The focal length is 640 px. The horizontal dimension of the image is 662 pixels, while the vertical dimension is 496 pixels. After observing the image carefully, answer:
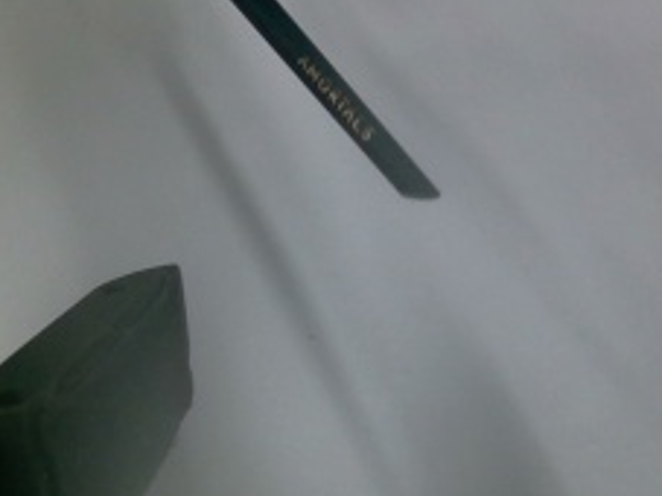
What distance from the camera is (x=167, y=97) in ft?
0.701

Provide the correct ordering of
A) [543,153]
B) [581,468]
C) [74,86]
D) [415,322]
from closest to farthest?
[581,468]
[415,322]
[543,153]
[74,86]

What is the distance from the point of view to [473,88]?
205 mm

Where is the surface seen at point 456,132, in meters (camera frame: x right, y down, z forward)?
(0.040, -0.037, 0.198)

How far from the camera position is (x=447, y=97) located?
0.205m

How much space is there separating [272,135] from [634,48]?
0.127 metres

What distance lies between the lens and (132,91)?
0.708 feet

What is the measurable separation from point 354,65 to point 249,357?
0.104 meters

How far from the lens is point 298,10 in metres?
0.227

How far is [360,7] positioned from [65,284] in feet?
0.437

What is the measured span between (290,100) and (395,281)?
7.2 cm

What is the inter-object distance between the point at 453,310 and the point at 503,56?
0.309 ft

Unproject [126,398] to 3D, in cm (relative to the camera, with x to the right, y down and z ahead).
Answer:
(-2.4, 1.8, 7.9)

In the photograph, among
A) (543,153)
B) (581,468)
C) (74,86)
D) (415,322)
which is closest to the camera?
(581,468)

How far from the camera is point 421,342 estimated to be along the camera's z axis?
0.169 m

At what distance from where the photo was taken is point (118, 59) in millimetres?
223

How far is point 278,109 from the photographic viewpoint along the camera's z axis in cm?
20.8

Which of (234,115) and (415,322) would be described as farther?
(234,115)

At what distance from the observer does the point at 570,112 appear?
198 mm

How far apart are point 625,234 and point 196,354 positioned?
12.6 cm

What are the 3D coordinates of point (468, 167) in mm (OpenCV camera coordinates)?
(43, -25, 192)

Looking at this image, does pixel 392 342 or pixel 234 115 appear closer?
pixel 392 342

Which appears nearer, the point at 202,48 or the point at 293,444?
the point at 293,444
